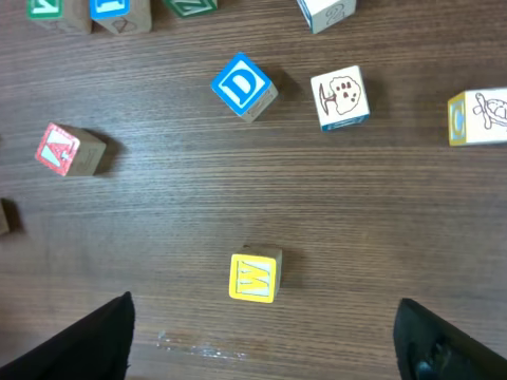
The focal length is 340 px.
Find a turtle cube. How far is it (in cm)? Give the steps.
Location: (486, 111)
Edges: (485, 88), (488, 143)
Apparent span = sqrt((488 - 485)^2 + (143 - 88)^2) = 55 px
True span ≈ 3.1 cm
Distance from the camera = focal length * true span / apparent span = 340 * 3.1 / 55 = 19.2 cm
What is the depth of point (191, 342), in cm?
26.6
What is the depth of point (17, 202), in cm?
29.0
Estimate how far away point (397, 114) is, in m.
0.229
